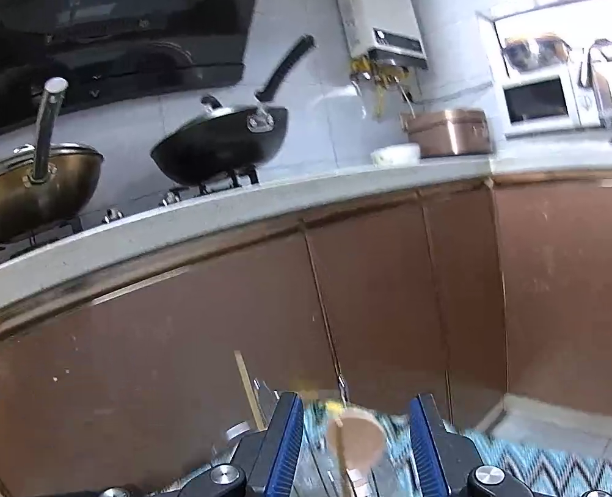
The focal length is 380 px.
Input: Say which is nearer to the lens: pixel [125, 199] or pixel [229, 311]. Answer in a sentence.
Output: Pixel [229, 311] is closer to the camera.
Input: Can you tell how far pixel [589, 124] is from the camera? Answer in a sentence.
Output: It's about 993 mm away.
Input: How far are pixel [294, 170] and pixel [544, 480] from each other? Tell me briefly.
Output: ~1124 mm
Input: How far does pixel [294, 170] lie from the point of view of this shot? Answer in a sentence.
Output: Pixel [294, 170] sits about 1241 mm away.
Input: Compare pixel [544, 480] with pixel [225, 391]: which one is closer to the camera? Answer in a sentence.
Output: Pixel [544, 480] is in front.
